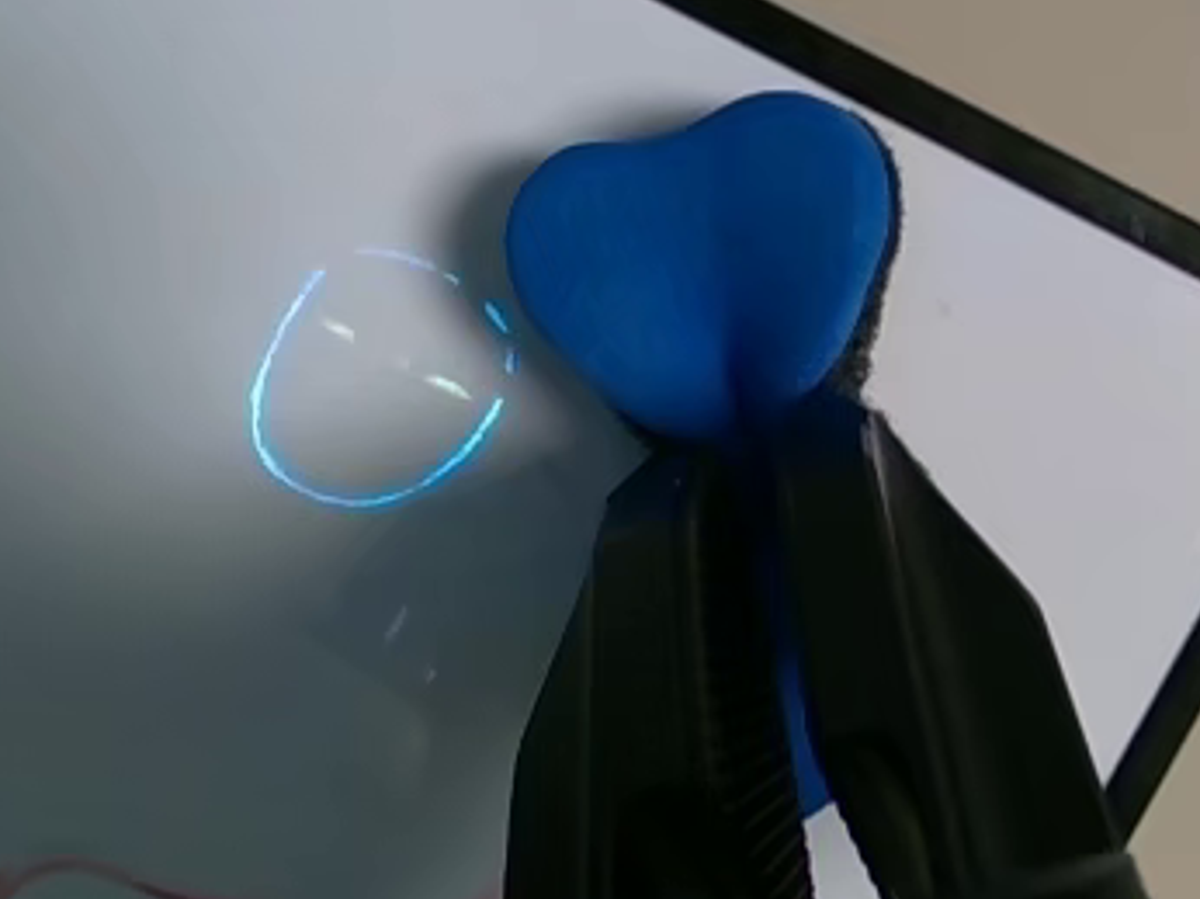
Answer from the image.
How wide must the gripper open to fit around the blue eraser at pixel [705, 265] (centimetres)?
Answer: approx. 3.7 centimetres
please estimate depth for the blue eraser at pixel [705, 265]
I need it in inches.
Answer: approx. 5.3 inches
